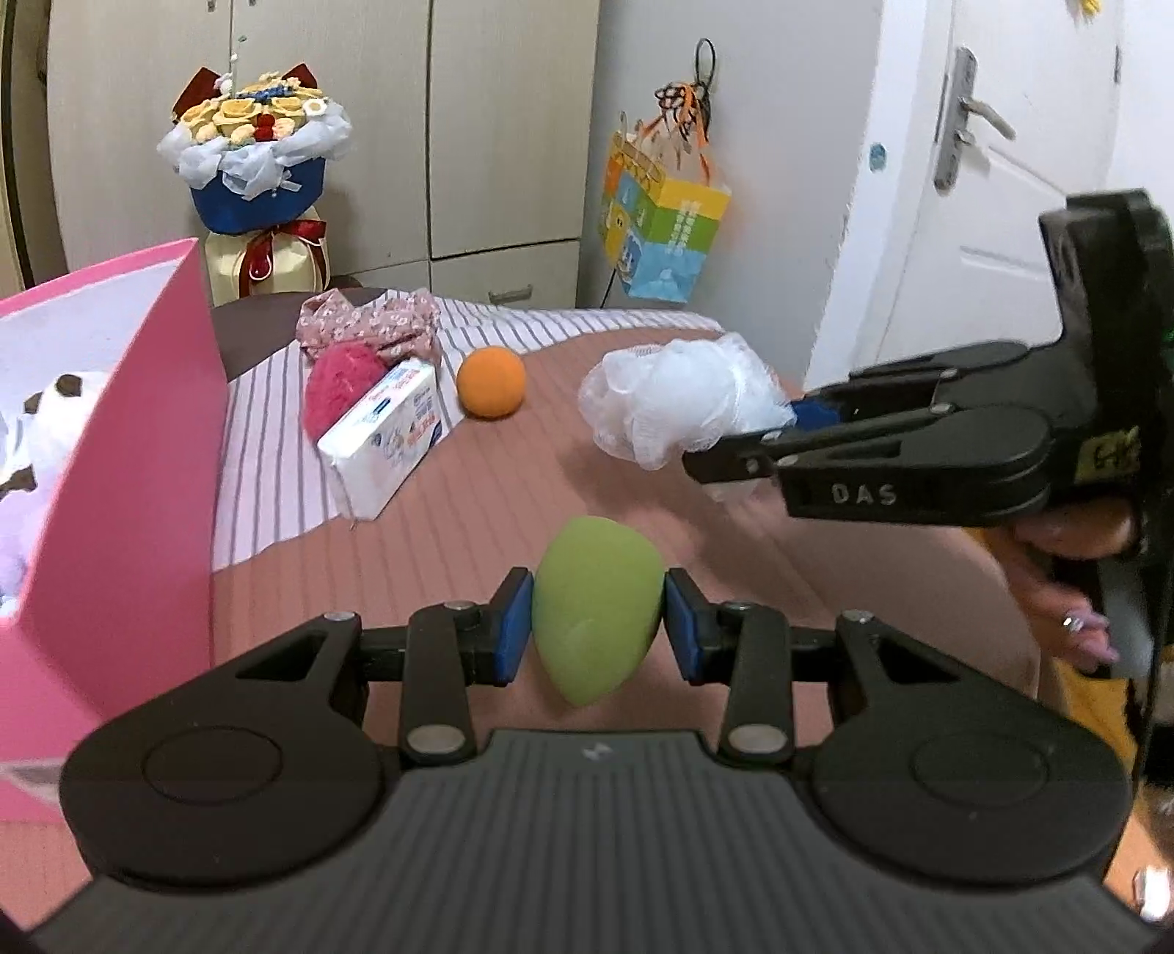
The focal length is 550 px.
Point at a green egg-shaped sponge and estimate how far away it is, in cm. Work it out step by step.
Position in the image: (601, 577)
Edges: (585, 705), (606, 519)
Span in the image = √((606 − 585)² + (705 − 519)²) = 187 px
Physical span ≈ 5.1 cm
Depth = focal length × physical span ÷ span in the image = 550 × 5.1 ÷ 187 = 15.0 cm
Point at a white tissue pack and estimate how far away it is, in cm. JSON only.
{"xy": [385, 435], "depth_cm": 23.9}
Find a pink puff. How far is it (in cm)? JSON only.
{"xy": [348, 369], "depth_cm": 25.4}
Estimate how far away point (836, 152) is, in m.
0.549
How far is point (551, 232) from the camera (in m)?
1.098
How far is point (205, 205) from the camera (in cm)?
52.0
